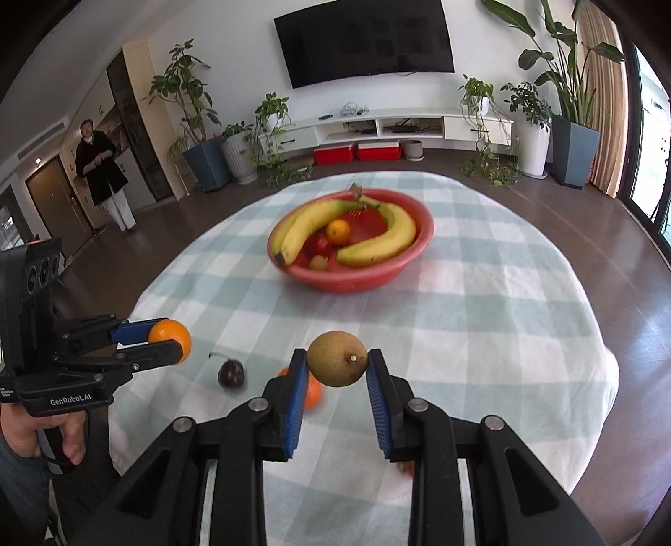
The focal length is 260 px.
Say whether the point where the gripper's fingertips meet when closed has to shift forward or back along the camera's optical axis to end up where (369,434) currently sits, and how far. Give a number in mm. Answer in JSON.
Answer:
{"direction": "forward", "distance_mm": 51}

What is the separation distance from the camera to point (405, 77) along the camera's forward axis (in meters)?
1.455

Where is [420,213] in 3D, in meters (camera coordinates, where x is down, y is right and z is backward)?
(-0.093, 0.100, -0.285)

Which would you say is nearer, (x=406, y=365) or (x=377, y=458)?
(x=377, y=458)

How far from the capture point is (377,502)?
13.8 centimetres

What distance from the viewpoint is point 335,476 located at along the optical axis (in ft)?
0.526

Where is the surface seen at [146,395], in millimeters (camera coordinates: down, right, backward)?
(127, -234, -235)

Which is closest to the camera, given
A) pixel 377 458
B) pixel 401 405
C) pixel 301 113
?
pixel 401 405

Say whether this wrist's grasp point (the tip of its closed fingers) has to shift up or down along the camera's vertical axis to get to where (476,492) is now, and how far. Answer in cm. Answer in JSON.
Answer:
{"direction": "down", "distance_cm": 2.1}

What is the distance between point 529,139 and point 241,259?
201.3cm

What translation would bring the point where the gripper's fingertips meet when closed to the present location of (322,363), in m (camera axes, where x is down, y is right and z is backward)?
(-0.005, -0.007, 0.021)

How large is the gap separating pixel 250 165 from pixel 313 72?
102.3 centimetres

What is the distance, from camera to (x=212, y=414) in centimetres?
21.3

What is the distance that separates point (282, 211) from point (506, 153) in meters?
2.068

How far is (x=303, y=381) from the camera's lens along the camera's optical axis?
3.96 inches

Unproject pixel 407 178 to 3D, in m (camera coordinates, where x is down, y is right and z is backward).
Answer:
(-0.235, 0.149, -0.487)

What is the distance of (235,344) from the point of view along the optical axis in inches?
10.67

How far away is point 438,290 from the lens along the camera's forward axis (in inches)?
10.57

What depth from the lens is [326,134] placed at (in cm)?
190.1

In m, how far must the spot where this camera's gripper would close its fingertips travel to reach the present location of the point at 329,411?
0.097

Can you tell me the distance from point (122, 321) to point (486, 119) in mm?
2016

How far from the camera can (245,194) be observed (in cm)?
198.4

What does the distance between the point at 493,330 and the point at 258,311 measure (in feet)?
0.858

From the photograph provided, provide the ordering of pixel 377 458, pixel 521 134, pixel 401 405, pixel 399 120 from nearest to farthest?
pixel 401 405 → pixel 377 458 → pixel 521 134 → pixel 399 120

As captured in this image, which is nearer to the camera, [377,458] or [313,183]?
[377,458]

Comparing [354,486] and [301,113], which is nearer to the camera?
[354,486]

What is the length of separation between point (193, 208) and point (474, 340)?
2.621m
